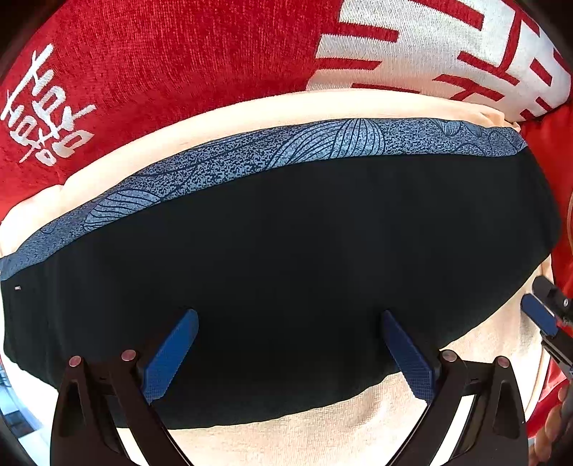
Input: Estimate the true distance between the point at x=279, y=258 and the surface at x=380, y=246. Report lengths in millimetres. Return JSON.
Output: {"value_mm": 74}
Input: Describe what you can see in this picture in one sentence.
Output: A black fabric item with a patterned blue-grey band along its top edge lies on cream and red material with white markings, with dark gripper fingers with blue pads reaching in from the bottom.
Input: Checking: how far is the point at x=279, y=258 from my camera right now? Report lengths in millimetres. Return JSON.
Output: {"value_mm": 148}
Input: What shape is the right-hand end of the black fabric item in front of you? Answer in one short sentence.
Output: It narrows to a rounded point.
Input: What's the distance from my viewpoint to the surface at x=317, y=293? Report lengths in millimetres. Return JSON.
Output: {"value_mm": 154}
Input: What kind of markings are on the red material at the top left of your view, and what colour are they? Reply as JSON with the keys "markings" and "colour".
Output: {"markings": "East Asian-style characters", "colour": "white"}
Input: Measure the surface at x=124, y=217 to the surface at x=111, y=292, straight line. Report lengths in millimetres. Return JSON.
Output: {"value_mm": 69}
